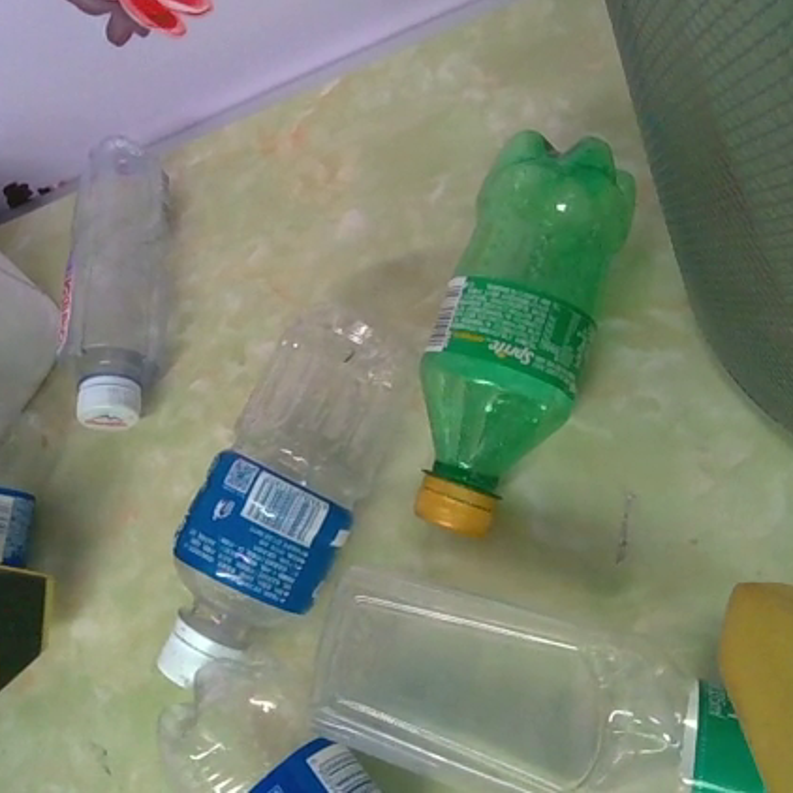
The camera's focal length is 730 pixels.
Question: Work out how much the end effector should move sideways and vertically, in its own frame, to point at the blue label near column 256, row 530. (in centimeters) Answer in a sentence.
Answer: It's 3.3 centimeters to the left and 10.7 centimeters down in the gripper's frame.

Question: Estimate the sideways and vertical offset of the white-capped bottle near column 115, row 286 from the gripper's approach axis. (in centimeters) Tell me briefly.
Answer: It's 12.5 centimeters to the left and 6.8 centimeters down.

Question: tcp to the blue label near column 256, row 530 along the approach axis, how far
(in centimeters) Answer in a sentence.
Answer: The blue label near column 256, row 530 lies ahead of the gripper tips, along the gripper axis, by 15.1 centimeters.

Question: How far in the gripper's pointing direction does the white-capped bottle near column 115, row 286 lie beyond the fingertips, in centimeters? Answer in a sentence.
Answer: The forward offset of the white-capped bottle near column 115, row 286 from the gripper's fingertips along the gripper's axis is 30.8 centimeters.

